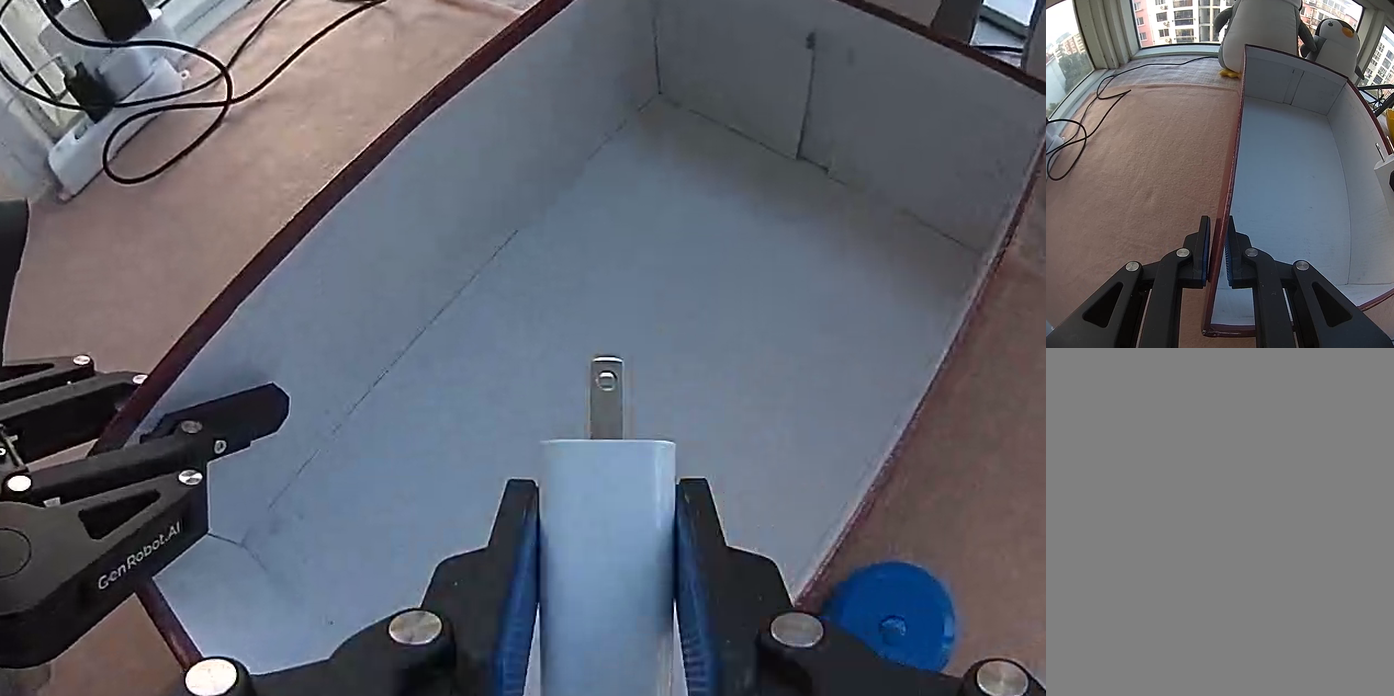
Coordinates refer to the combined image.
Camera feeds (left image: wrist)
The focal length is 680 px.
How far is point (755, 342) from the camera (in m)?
0.272
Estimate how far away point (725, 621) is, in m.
0.079
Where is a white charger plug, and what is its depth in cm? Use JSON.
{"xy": [608, 574], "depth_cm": 9.9}
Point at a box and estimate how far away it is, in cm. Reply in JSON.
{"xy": [603, 222], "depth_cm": 31.0}
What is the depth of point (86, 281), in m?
0.347
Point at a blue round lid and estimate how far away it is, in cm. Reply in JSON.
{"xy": [893, 617], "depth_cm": 20.3}
